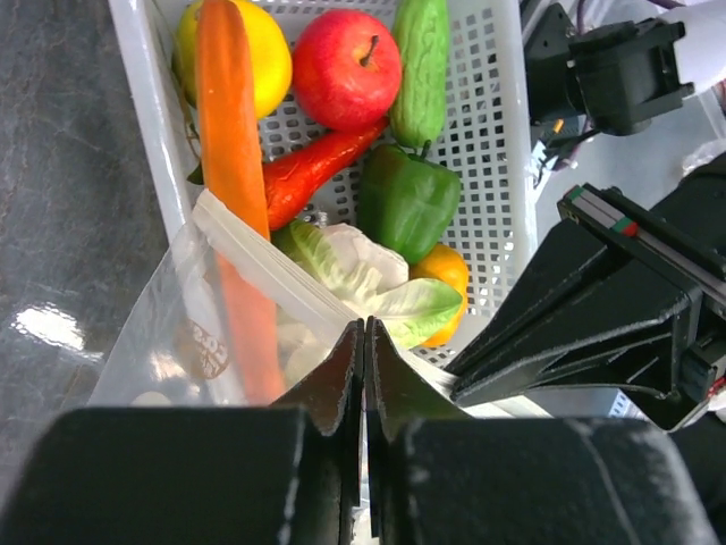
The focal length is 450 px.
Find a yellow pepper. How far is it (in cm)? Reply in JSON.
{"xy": [445, 266], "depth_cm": 37.3}
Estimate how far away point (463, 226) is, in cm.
39.2
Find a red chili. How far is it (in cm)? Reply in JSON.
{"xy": [293, 176], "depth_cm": 31.4}
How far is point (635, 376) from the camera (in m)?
0.189
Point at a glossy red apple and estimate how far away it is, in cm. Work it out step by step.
Location: (346, 57)
Endpoints: (293, 69), (401, 69)
Size in pixels = 401 − 293 = 108 px
Actual size ≈ 7.5 cm
Distance = focal length × actual size ÷ size in pixels = 450 × 7.5 ÷ 108 = 31.2 cm
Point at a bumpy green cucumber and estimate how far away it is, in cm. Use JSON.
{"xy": [422, 19], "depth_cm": 31.2}
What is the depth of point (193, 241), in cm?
22.3
